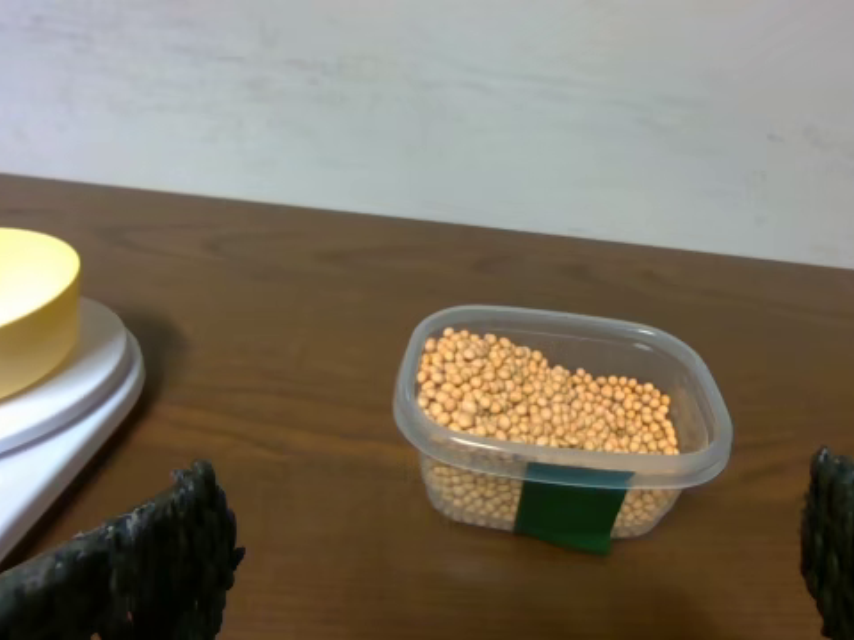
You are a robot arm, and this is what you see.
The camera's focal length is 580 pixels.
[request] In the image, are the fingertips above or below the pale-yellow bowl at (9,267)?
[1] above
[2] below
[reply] 2
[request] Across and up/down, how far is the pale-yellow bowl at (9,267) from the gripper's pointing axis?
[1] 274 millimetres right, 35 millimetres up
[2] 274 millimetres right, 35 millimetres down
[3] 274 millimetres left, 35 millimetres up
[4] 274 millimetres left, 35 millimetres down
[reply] 4
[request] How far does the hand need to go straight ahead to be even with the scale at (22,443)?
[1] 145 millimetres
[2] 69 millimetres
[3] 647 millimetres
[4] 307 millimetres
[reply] 1
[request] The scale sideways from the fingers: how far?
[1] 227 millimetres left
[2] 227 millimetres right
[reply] 1
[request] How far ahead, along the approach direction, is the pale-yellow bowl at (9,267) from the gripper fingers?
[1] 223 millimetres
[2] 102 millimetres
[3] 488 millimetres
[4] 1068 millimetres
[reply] 1
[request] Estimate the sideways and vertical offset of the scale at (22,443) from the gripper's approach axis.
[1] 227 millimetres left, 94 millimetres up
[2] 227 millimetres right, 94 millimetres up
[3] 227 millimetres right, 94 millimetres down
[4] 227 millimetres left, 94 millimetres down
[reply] 4
